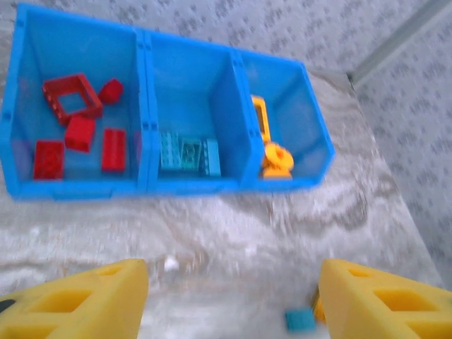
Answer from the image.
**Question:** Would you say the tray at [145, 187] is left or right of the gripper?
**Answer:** Should be left.

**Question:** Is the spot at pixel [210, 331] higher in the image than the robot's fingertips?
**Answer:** No.

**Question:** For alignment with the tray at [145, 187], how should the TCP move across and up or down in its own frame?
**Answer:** Move 11.5 centimeters left and 10.6 centimeters down.

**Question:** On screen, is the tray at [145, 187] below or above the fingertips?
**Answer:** In the image, the tray at [145, 187] is above the fingertips.

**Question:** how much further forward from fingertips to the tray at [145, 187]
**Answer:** 24.8 centimeters from the fingertips.

